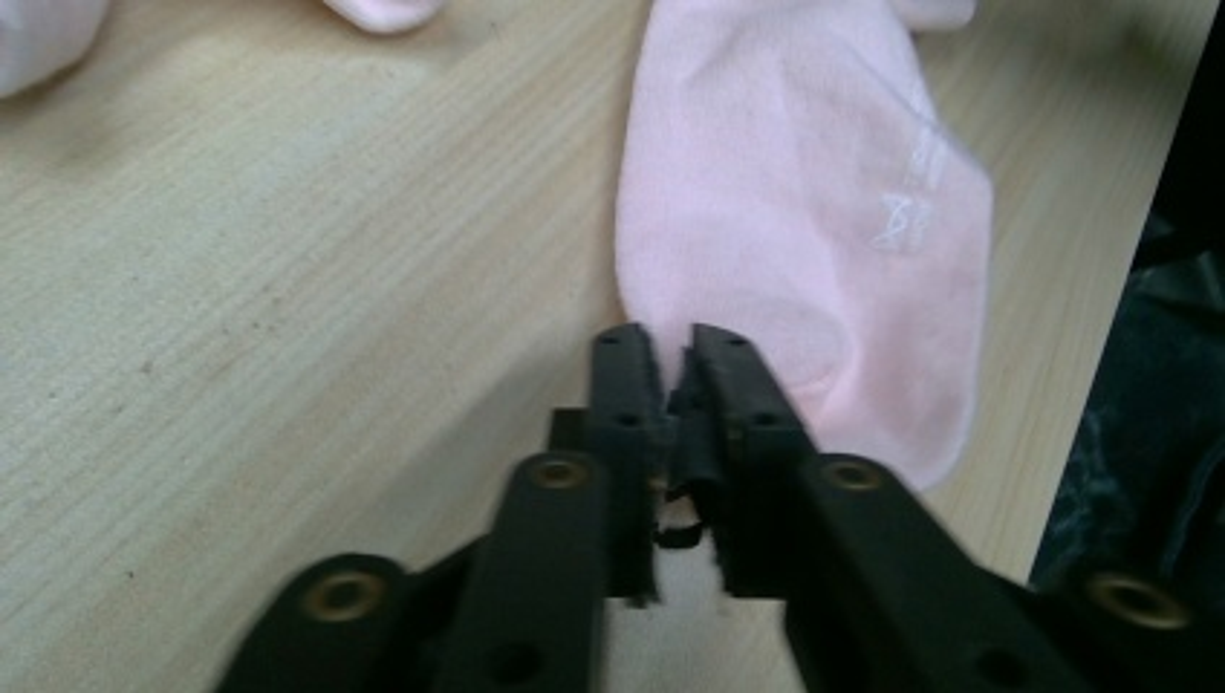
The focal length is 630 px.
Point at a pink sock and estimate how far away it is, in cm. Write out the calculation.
Location: (807, 229)
Opposite edges: (616, 243), (989, 243)
Size in the image = 989 - 616 = 373 px
Real size ≈ 6.9 cm
Distance from the camera = focal length · real size / size in the image = 630 · 6.9 / 373 = 11.7 cm
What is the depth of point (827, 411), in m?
0.106
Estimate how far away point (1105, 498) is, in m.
0.183
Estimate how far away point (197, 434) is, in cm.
9.1
